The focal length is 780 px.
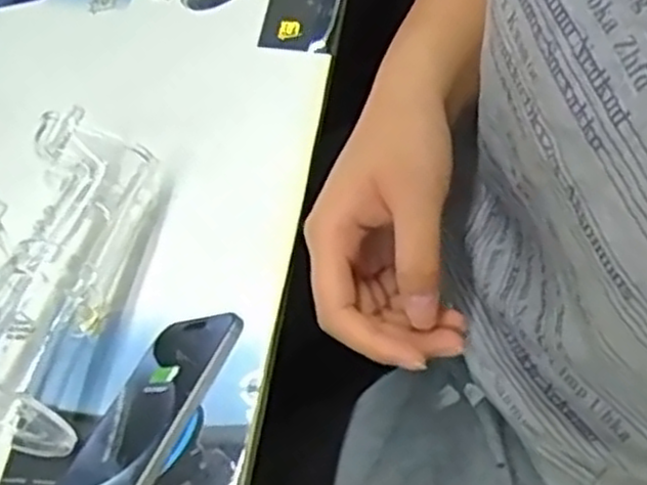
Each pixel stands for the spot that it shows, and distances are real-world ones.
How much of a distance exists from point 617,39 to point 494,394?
0.21 m

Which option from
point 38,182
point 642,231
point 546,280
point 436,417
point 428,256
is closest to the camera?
point 642,231

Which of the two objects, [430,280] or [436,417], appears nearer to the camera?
[430,280]

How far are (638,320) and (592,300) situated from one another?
0.085 feet

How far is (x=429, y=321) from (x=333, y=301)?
0.04 meters

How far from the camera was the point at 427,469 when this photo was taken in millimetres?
452

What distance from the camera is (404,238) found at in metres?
0.32

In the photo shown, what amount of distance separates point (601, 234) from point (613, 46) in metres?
0.07

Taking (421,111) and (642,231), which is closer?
(642,231)

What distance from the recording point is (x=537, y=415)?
0.40 m

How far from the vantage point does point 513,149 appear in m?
0.34

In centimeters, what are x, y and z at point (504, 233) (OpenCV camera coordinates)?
(9.7, -0.5, 42.0)

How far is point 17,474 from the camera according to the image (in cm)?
31.9

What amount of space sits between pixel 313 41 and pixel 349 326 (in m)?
0.17

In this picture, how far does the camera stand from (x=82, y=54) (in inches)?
16.60

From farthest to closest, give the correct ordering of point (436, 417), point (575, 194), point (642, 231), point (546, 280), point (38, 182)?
point (436, 417), point (38, 182), point (546, 280), point (575, 194), point (642, 231)

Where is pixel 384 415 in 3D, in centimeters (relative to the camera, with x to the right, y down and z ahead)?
(3.9, 11.0, 50.3)

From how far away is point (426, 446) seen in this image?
18.23 inches

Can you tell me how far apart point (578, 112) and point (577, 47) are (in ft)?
0.08

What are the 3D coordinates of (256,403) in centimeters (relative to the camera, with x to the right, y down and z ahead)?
(-2.8, 6.7, 32.9)

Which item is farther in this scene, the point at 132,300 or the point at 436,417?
the point at 436,417

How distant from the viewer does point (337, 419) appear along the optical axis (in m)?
0.53

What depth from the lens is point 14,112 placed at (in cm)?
40.1
